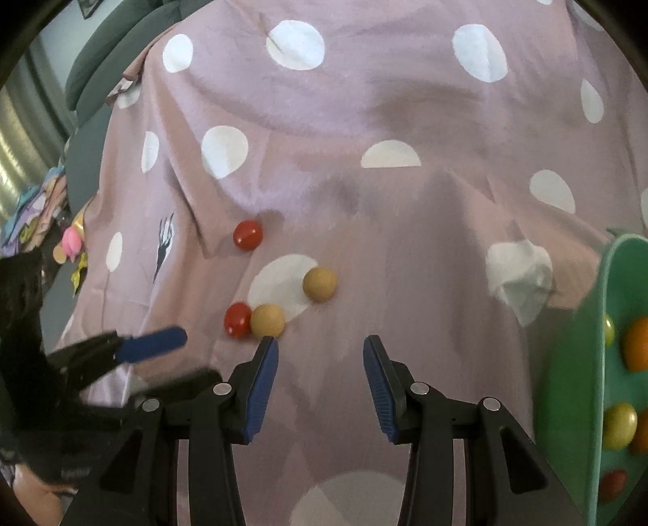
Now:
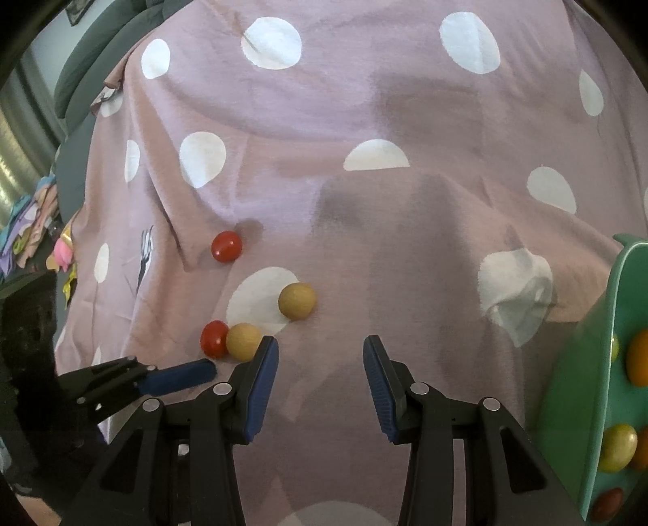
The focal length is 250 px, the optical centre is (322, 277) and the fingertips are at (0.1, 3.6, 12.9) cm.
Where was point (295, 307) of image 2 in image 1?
[318, 289]
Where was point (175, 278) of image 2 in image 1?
[195, 265]
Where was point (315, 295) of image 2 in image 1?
[336, 279]
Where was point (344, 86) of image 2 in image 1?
[362, 88]
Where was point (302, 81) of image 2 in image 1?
[323, 82]
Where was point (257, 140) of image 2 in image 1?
[278, 135]
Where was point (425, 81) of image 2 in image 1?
[437, 87]
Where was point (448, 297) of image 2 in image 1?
[458, 280]
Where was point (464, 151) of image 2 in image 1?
[471, 152]
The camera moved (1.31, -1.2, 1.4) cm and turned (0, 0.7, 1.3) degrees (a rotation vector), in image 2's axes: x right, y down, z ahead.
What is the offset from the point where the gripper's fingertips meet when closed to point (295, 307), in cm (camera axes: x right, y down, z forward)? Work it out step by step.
Same point in image 1: (318, 289)
Lens distortion: small
With the camera's turn undone = (318, 289) rotated by (0, -0.7, -1.3) degrees = (315, 289)
Disparity in x = 315 - 295 = 20 px
Pixels from centre = 315 - 322 = -7 px
Depth = (focal length × move right - pixels from centre × move ahead) / disparity = (250 × 1.31 - (-7) × 1.4) / 20 = (327.5 - (-9.8)) / 20 = 337.3 / 20 = 16.9 cm
Right of the camera = (x - centre x) × depth / focal length = (295 - 322) × 16.9 / 250 = -1.8 cm
Down from the camera = (y - centre y) × depth / focal length = (307 - 277) × 16.9 / 250 = 2.0 cm
From the fingertips = (right, down, depth) - fingertips = (-1.8, 2.0, 16.9) - (0.1, 3.6, 12.9) = (-1.9, -1.6, 4.0) cm
Between the fingers? no
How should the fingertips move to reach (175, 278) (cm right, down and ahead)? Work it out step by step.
Same point in image 1: (195, 265)
Lens distortion: too large to triangulate
Estimated depth ≈ 23.2 cm
Right of the camera ≈ -15.5 cm
Down from the camera ≈ 0.2 cm
From the fingertips = (right, down, depth) - fingertips = (-15.5, 0.2, 23.2) - (0.1, 3.6, 12.9) = (-15.6, -3.4, 10.3) cm
Between the fingers? no
